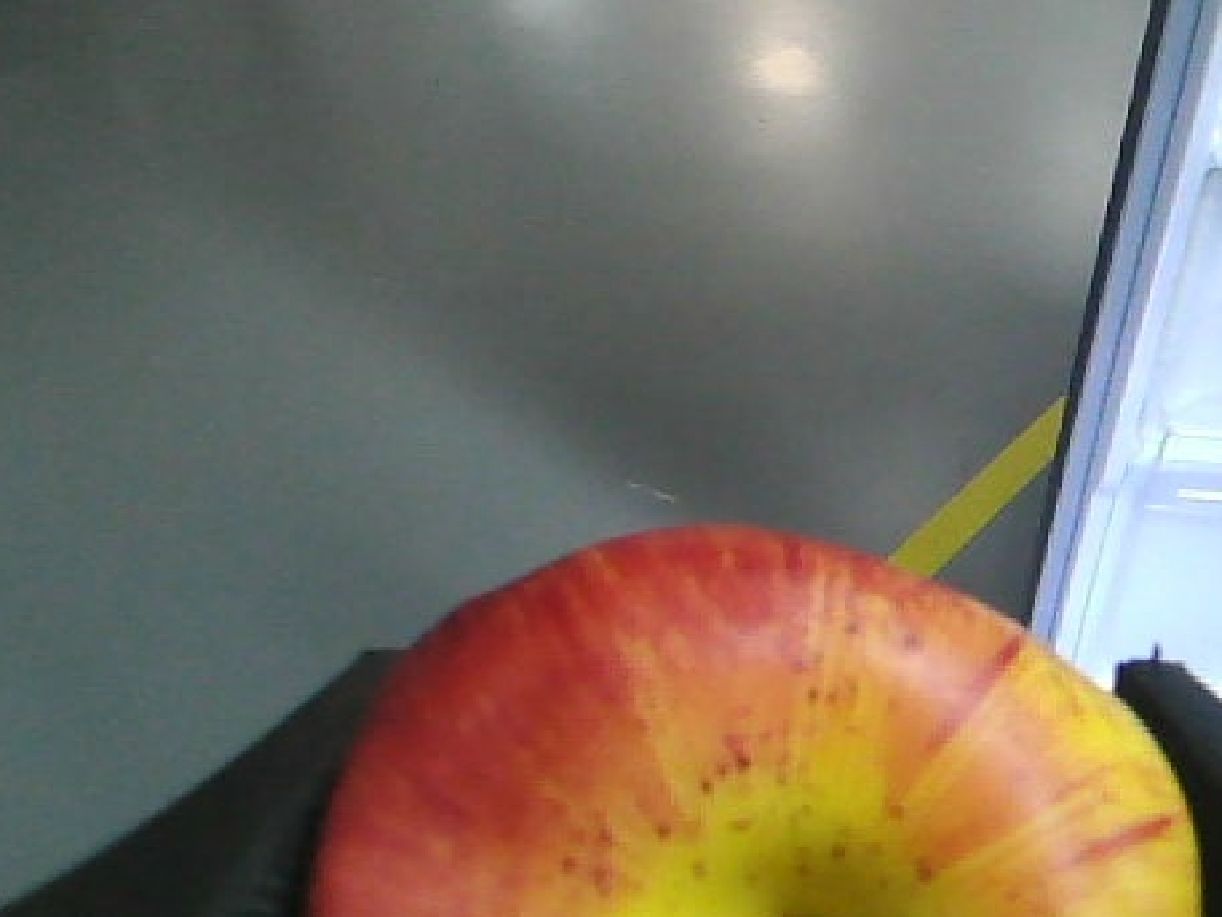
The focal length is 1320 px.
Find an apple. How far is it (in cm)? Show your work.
Position in the image: (758, 835)
Edges: (327, 815), (1188, 815)
Size in pixels = 1188 − 327 = 861 px
Actual size ≈ 6.0 cm
Depth = focal length × actual size ÷ size in pixels = 1320 × 6.0 ÷ 861 = 9.2 cm
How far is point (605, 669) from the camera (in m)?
0.092
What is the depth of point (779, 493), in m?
1.623
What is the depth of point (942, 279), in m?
1.970
